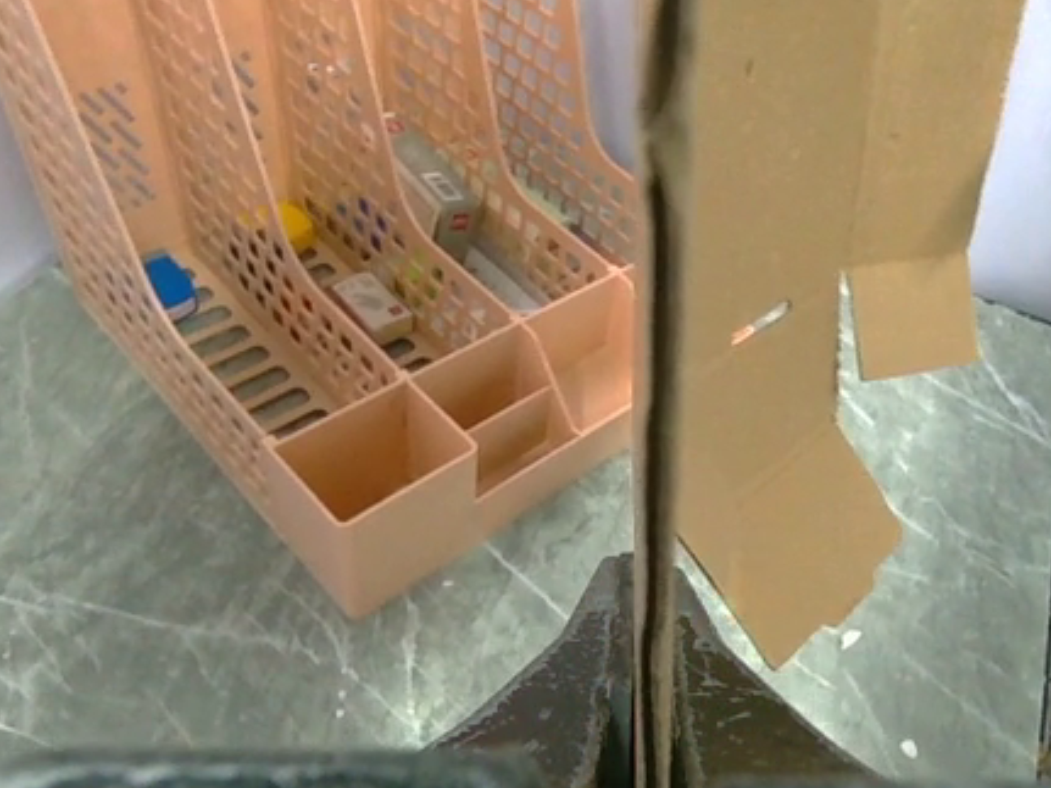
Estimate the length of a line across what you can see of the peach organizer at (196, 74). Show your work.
Physical size ~ 35.4 cm
Edges: (70, 274), (575, 59)
Apparent size = sqrt((575 - 70)**2 + (274 - 59)**2) = 549 px
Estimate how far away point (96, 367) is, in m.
0.597
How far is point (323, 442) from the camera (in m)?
0.500
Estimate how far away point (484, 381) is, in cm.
57.1
